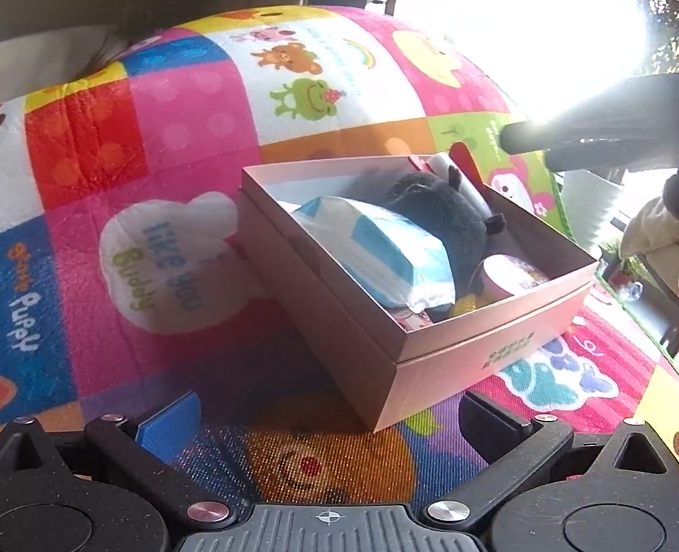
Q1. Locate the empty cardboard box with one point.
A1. I can't see the empty cardboard box here.

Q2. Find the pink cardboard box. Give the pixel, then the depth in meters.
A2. [441, 366], 0.191 m

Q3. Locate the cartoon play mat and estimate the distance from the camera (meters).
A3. [70, 179], 0.279 m

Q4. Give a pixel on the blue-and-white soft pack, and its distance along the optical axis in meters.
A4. [381, 250], 0.218 m

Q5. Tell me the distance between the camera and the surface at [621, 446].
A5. Roughly 0.072 m.

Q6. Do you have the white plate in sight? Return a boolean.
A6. False

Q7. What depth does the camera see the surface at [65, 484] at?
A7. Around 0.057 m.

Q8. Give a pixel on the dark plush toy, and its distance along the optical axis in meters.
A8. [441, 212], 0.280 m

